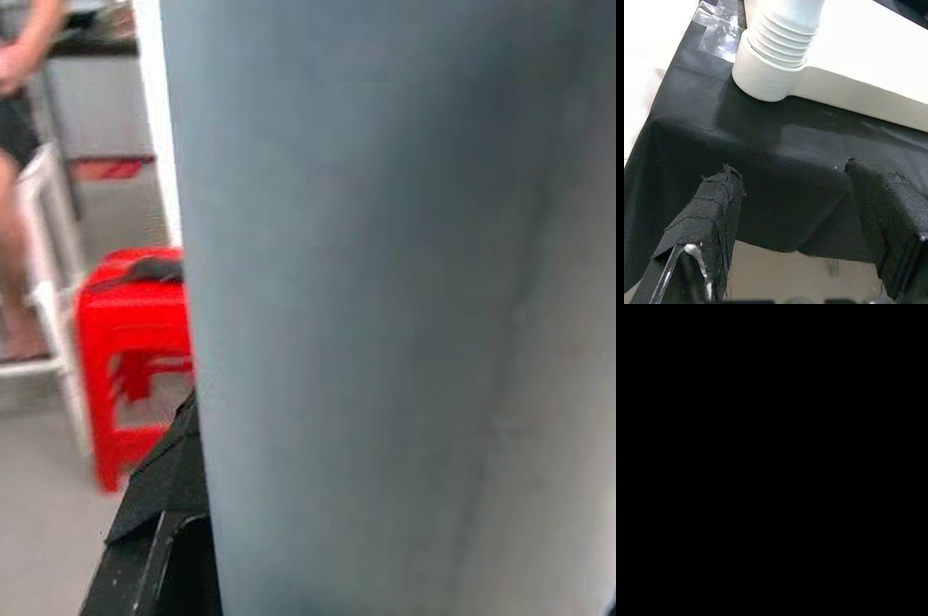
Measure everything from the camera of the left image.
<question>Estimate the distance from the camera to the leg at x=383, y=295. Use a full sentence.</question>
<answer>Relative to the camera, the leg at x=383, y=295 sits at a depth of 1.8 inches.</answer>
<question>Estimate the distance from the camera to the point at x=602, y=152. Use a full sentence.</question>
<answer>Relative to the camera, the point at x=602, y=152 sits at a depth of 1.7 inches.</answer>
<question>Estimate the distance from the camera to the point at x=544, y=110. Use a full sentence.</question>
<answer>Relative to the camera, the point at x=544, y=110 sits at a depth of 1.6 inches.</answer>
<question>Estimate the distance from the camera to the point at x=183, y=545. Use a full sentence.</question>
<answer>Relative to the camera, the point at x=183, y=545 sits at a depth of 2.4 inches.</answer>
<question>Estimate the distance from the camera to the point at x=177, y=462. Use a full sentence.</question>
<answer>Relative to the camera, the point at x=177, y=462 sits at a depth of 2.7 inches.</answer>
